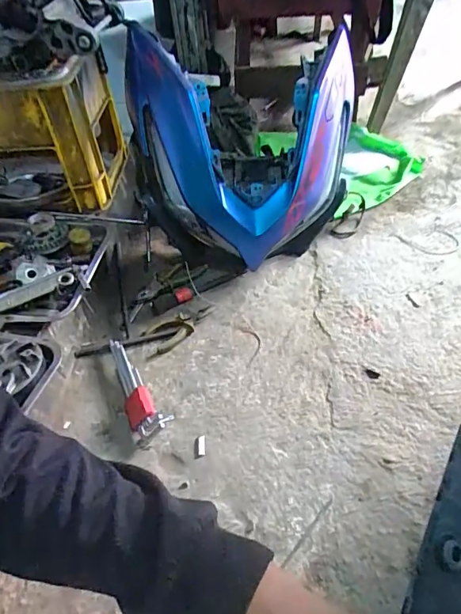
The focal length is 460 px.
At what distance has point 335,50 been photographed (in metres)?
0.84

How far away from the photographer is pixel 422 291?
3.054ft

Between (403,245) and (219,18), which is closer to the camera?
(403,245)

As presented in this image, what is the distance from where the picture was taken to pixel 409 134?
1.37 metres

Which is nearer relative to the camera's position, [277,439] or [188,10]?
[277,439]

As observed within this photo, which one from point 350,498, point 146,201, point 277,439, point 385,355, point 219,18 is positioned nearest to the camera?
point 350,498

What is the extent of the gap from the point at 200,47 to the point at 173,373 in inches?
38.07

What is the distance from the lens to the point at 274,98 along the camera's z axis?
4.733 ft

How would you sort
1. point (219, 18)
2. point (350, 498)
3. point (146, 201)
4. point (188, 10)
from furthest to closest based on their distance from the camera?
1. point (219, 18)
2. point (188, 10)
3. point (146, 201)
4. point (350, 498)

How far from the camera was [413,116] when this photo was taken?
1.45 m

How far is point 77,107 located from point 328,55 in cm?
47.6

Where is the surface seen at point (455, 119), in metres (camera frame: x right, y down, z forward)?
(0.667, -0.559, 1.365)

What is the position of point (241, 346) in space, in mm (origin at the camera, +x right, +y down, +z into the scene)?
(20, 72, 846)

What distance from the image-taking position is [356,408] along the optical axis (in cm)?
75.0

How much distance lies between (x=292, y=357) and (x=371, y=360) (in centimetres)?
13.9

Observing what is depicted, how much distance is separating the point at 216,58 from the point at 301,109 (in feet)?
2.55

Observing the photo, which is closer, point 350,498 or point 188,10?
point 350,498

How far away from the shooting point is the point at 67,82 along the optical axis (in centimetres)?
76.5

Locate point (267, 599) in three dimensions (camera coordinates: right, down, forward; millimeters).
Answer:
(22, 171, 268)

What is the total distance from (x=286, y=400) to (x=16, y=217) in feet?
2.03

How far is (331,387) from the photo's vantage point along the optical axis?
784 millimetres

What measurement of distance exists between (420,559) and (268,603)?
0.12 meters

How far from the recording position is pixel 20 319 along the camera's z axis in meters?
0.73
